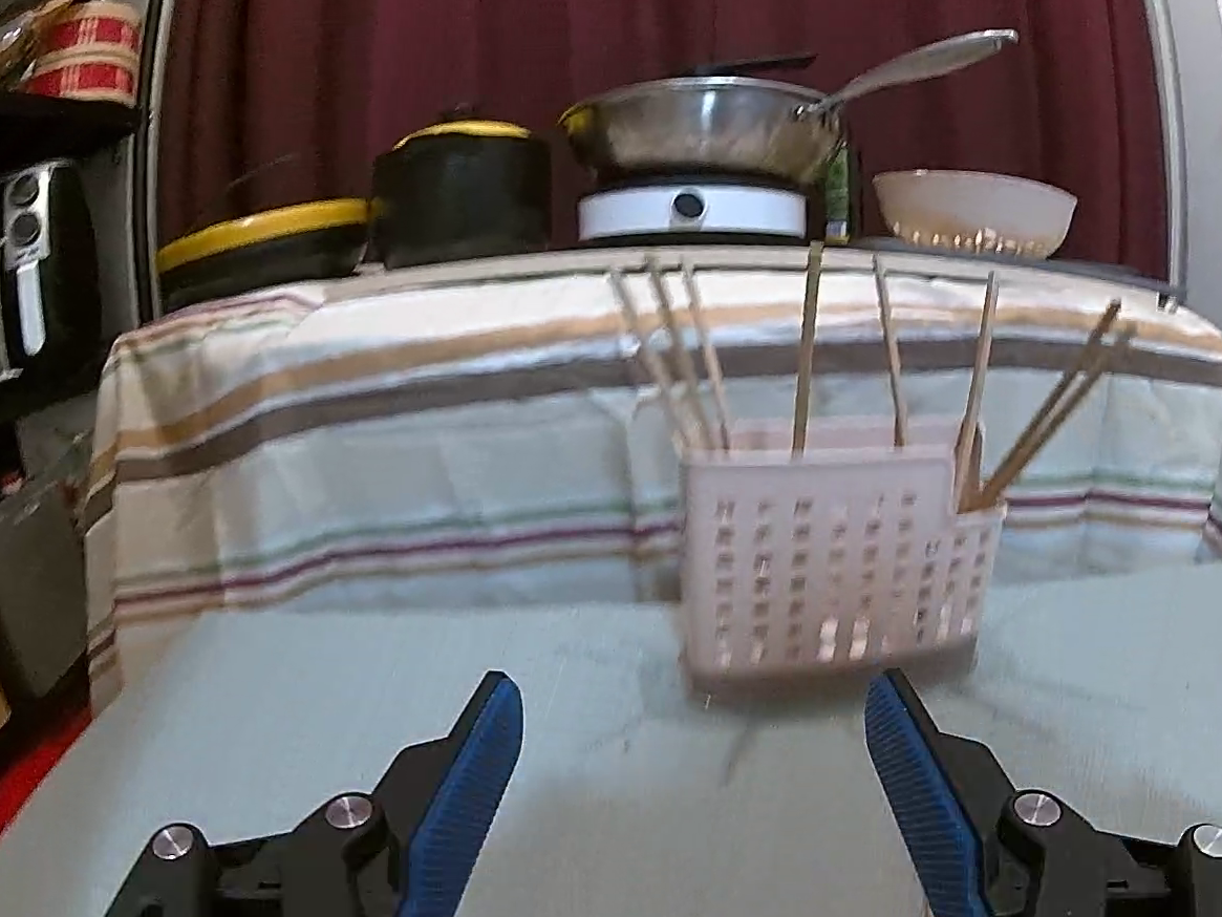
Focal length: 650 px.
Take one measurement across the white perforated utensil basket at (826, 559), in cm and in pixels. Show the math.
Actual size: about 14.2 cm
Edge pixels: (835, 417), (850, 667)
Size in pixels = sqrt((850 - 835)^2 + (667 - 417)^2) = 250 px
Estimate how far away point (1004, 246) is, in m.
0.554
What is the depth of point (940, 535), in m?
0.329
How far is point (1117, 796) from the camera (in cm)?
25.4
